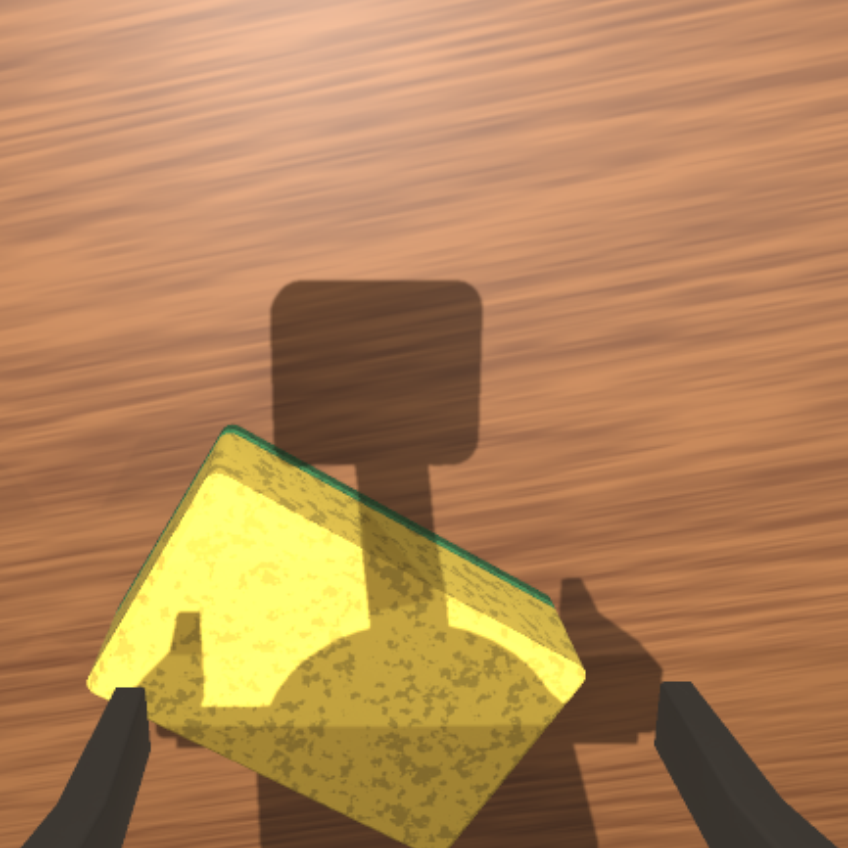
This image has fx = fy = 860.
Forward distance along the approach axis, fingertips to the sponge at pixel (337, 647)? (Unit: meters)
0.06m

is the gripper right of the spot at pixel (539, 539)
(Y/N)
N

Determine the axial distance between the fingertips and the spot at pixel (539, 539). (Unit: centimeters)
10cm

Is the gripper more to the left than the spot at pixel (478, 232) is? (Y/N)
Y

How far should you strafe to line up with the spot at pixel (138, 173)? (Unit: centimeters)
6cm left

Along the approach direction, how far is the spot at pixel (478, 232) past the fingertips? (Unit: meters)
0.10m

